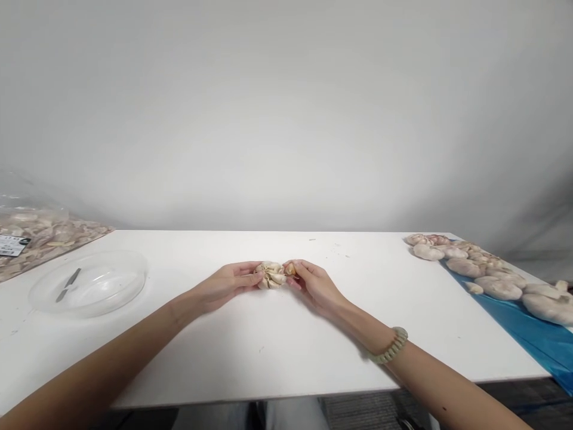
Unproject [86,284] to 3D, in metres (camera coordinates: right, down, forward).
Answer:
(-0.364, 0.168, 0.301)

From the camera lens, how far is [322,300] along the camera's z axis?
0.288 metres

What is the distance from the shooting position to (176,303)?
23.4 centimetres

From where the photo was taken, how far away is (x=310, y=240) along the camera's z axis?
1.729ft

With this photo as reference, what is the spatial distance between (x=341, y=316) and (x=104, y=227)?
23.36 inches

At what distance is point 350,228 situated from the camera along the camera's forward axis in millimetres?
862

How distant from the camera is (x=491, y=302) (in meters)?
0.413

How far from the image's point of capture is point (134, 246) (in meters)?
0.410

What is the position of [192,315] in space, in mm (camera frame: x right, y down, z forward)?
(-128, 182, 242)

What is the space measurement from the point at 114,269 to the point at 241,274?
0.890 feet

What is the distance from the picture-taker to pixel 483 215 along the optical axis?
1.265m

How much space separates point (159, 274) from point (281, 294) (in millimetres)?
243

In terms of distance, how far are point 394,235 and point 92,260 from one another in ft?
2.602

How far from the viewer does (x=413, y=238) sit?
0.570 meters

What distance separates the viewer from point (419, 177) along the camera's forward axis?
41.23 inches

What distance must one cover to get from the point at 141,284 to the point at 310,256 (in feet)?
1.165

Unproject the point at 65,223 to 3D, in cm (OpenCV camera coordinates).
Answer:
(-48.8, 2.6, 35.9)

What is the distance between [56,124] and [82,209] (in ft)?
1.169
